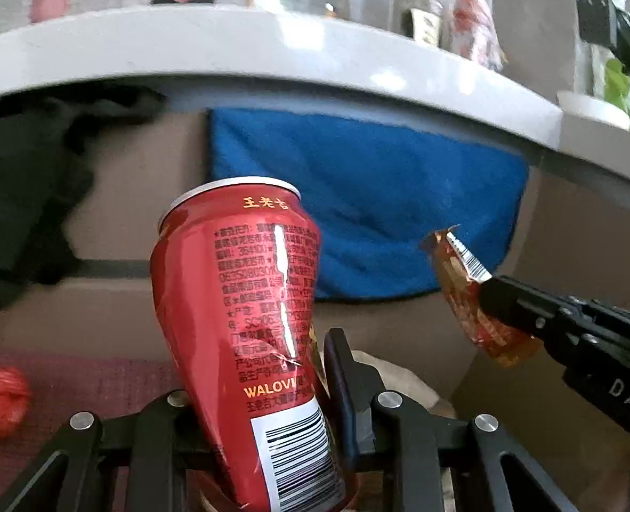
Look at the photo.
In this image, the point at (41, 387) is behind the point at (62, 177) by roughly 6.2 centimetres.
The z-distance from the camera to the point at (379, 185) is 28.1 centimetres.
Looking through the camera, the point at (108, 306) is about 27.3 centimetres away.
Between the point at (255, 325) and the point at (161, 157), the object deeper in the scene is the point at (161, 157).
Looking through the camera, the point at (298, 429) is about 7.0 centimetres away.
